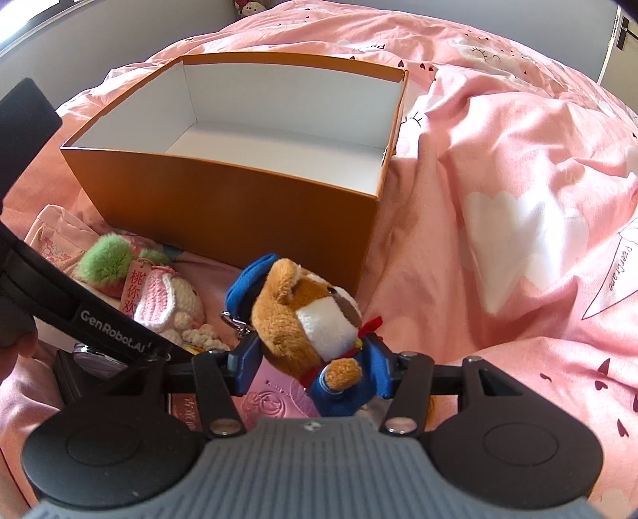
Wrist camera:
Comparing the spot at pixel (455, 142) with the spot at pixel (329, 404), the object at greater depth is the spot at pixel (455, 142).
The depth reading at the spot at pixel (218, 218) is 20.0 centimeters.
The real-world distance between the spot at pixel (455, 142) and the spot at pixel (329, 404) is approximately 31.2 centimeters.
